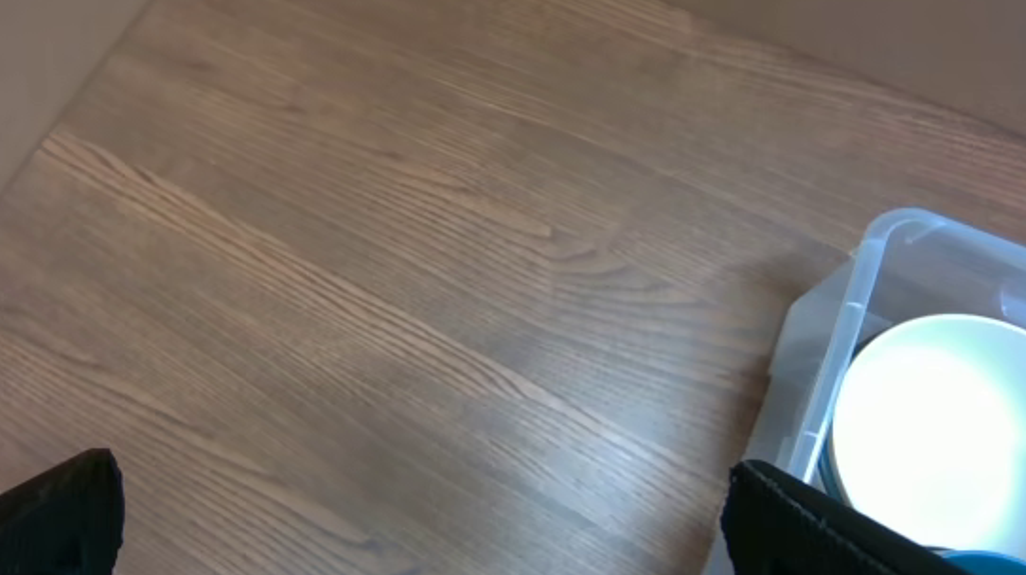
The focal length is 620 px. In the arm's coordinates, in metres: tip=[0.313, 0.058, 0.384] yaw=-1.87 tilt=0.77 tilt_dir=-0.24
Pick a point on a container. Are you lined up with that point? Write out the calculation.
Container: pixel (930, 265)
Spot straight below the gripper: (455, 465)
Offset right in the image: about 0.295 m
Offset up in the image: about 0.120 m
Image right, in the arm's axes = (cos(yaw), sin(yaw)) = (cos(-1.87), sin(-1.87)) = (-0.295, -0.956)
Image up, in the arm's axes = (-sin(yaw), cos(yaw)) = (0.956, -0.295)
Move = offset right * image right + offset up * image up = 0.295 * (-0.295, -0.956) + 0.120 * (0.956, -0.295) = (0.028, -0.317) m
New position = tip + move = (0.313, 0.058) + (0.028, -0.317) = (0.341, -0.259) m
Distance to move = sqrt(0.028^2 + (-0.317)^2) = 0.318 m
Lined up (within 0.02 m)? 0.318 >= 0.02, so no
